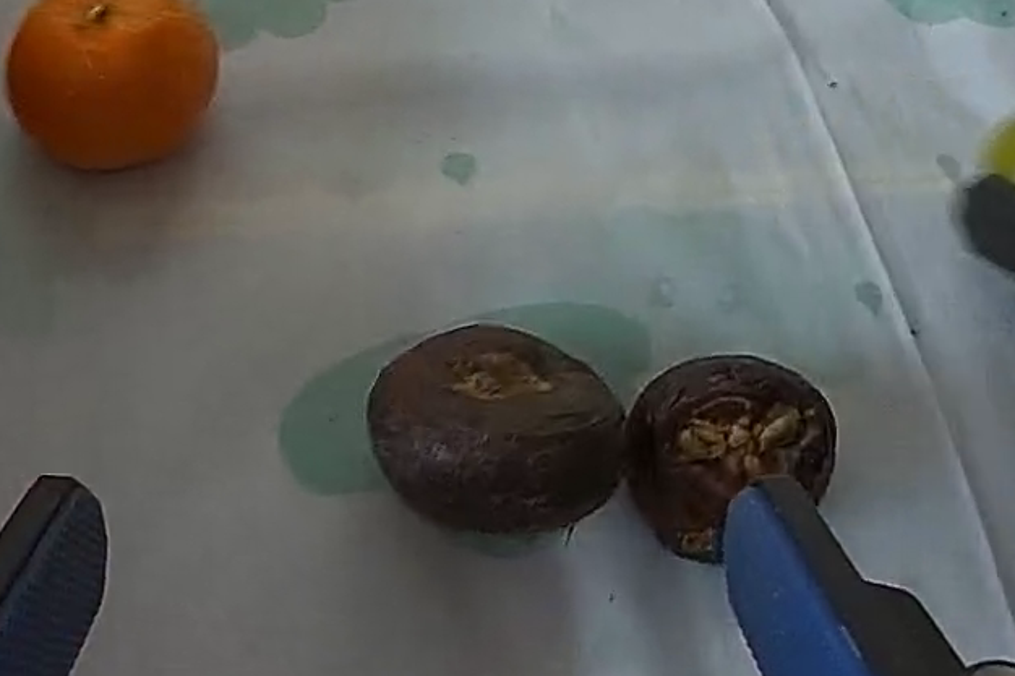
Question: Pushed sideways the long way to the frame's border, which border does the orange at pixel <115, 65> hit, left or right?
Answer: right

Question: Which of the dark wrinkled fruit at pixel <493, 430> or the orange at pixel <115, 65> would come nearer the other if slid rightward in the camera's view?
Answer: the orange

